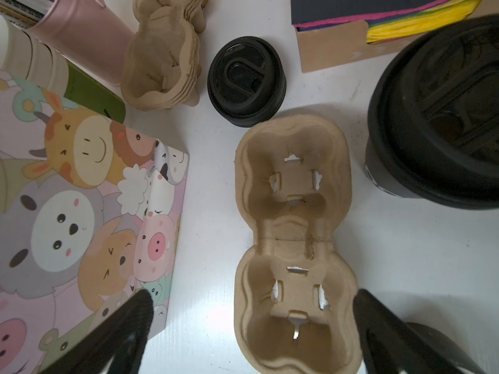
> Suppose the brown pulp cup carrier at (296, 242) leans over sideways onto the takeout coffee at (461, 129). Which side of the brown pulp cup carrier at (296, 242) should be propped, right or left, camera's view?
right
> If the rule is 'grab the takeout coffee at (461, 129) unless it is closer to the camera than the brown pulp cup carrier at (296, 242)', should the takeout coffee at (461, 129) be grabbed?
no
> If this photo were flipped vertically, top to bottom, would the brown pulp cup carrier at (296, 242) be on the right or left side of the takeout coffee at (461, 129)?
left
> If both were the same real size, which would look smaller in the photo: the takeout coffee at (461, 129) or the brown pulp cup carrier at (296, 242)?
the brown pulp cup carrier
